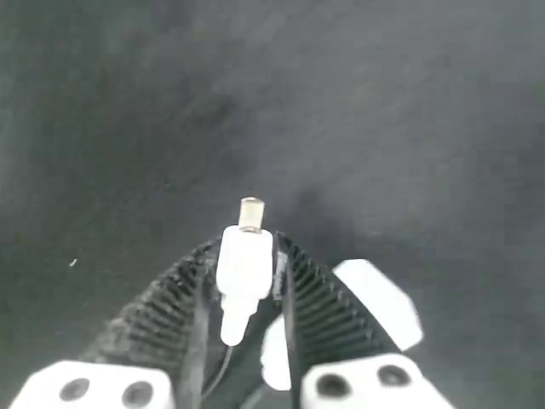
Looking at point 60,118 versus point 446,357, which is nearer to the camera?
point 60,118

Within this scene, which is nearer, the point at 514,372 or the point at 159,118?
the point at 159,118

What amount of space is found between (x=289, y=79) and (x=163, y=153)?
1.86 inches

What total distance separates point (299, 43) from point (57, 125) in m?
0.081

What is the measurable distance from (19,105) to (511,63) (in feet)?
0.508

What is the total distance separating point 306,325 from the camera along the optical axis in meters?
0.092

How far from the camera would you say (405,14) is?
0.116 metres

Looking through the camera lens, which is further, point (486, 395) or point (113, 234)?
point (486, 395)

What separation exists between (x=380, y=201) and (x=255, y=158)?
0.149 ft

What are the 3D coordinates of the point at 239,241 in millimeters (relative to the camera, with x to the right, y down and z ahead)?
(-8, 13, 116)

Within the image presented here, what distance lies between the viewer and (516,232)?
0.137m

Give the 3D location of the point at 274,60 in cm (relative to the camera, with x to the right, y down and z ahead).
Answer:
(0.2, -4.3, 12.0)

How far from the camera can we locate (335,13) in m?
0.116

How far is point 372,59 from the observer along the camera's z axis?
0.392 feet

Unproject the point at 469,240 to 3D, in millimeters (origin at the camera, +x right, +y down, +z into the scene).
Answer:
(72, 15, 138)

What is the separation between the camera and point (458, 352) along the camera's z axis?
152mm

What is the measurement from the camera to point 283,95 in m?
0.123

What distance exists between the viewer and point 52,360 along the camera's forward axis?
6.02 inches

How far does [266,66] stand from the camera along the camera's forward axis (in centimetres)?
12.0

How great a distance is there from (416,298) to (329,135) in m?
0.070

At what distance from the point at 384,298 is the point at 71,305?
4.51 inches
